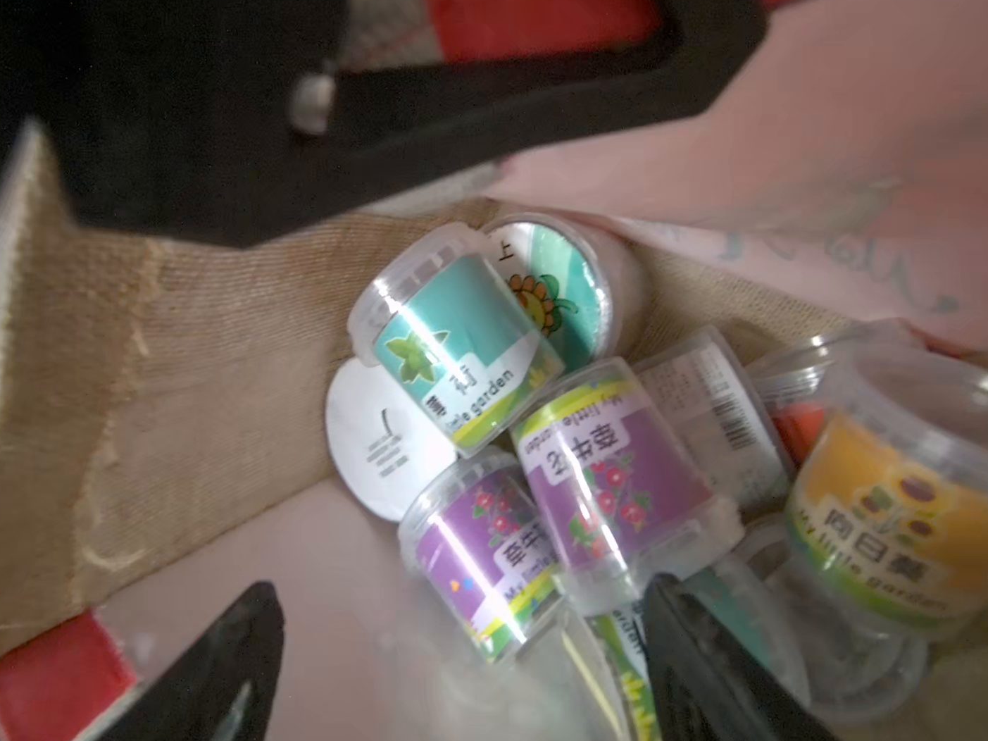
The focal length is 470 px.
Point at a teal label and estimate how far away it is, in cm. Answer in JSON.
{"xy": [460, 346], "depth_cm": 16.4}
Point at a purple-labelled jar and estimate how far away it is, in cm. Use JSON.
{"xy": [634, 517], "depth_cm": 14.9}
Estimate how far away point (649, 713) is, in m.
0.156
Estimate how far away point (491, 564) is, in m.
0.191
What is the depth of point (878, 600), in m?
0.144
